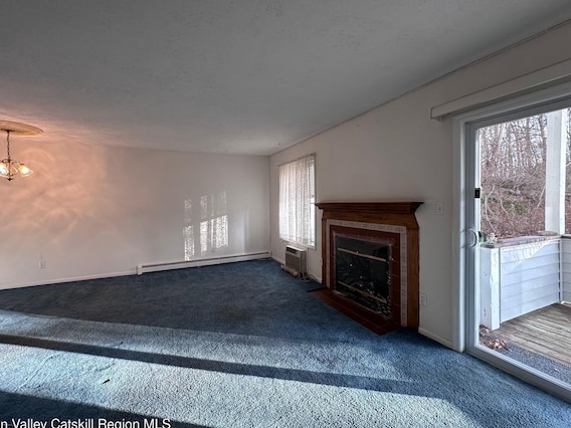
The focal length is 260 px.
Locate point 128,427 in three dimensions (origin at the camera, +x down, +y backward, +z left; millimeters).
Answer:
(1273, -1565, 943)

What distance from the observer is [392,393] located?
5.95 ft

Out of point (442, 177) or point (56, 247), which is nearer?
point (442, 177)

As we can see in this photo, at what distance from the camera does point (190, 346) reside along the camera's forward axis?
240 centimetres

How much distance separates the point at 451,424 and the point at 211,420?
143cm

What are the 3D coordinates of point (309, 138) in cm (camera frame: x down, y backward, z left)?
(-129, -426, -39)

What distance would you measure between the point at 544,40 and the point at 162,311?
4164 mm

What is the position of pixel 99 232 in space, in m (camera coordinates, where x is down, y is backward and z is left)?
(0.32, -4.52, 3.33)

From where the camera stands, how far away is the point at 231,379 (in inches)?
77.0

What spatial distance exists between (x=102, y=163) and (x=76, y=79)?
9.35 ft

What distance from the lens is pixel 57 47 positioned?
1611 mm

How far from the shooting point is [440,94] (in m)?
2.24

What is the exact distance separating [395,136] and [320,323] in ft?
7.10

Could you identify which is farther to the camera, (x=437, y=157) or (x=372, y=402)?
(x=437, y=157)

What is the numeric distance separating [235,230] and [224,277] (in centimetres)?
135

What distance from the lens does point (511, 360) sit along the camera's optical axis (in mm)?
2008

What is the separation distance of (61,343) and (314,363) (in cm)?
238

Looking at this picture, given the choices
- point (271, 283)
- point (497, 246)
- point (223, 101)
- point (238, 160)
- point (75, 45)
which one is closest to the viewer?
point (75, 45)

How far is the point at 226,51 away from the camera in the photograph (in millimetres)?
1728

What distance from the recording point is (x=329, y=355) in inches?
88.7

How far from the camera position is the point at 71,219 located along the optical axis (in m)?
4.33

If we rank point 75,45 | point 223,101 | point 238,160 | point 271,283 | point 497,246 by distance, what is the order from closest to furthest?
1. point 75,45
2. point 497,246
3. point 223,101
4. point 271,283
5. point 238,160
